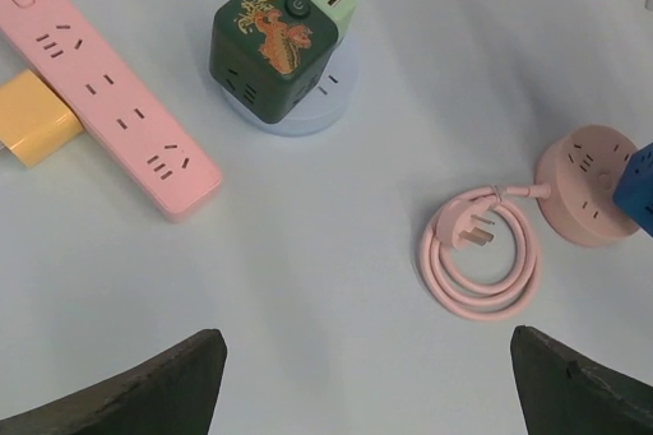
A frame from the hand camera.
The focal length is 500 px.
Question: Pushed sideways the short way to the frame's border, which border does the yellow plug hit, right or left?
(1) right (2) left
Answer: (2) left

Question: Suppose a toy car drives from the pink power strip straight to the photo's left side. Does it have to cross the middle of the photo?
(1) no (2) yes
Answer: (1) no

